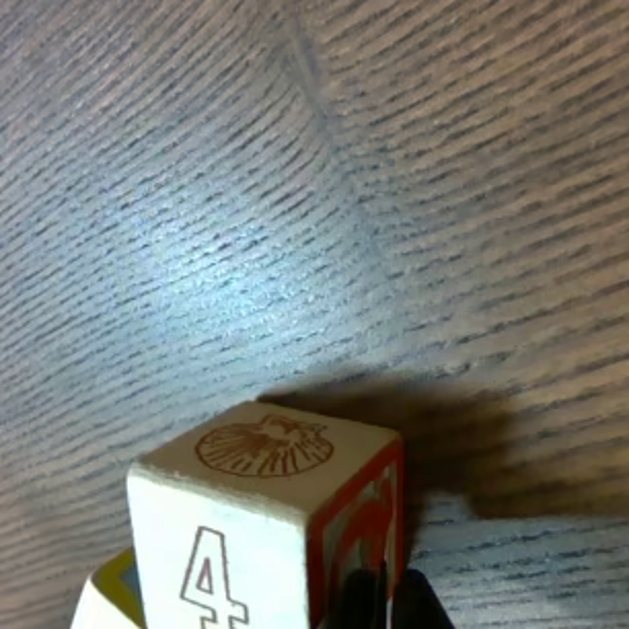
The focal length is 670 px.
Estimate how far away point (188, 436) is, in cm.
10.1
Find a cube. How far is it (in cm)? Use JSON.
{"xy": [268, 492], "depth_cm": 8.7}
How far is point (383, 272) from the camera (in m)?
0.101
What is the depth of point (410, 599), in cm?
8.0
